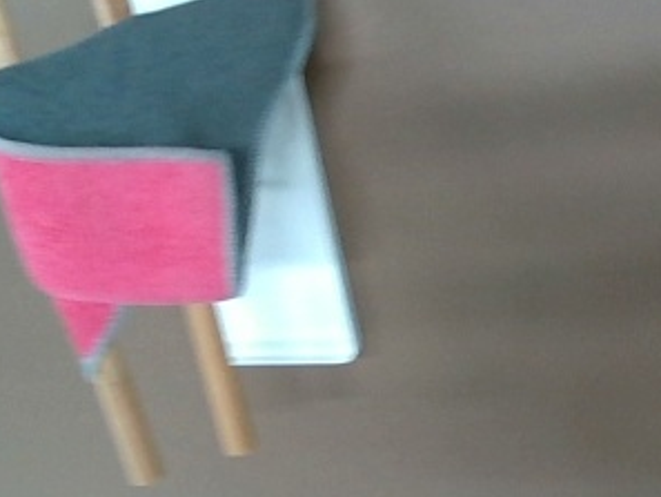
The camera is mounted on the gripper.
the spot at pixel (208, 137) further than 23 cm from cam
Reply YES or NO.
YES.
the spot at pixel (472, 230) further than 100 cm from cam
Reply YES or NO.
NO.
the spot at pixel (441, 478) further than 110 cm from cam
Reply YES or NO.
NO.
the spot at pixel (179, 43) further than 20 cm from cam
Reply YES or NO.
YES.
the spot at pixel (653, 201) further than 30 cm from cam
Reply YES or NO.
YES.
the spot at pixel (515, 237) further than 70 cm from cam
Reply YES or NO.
NO.
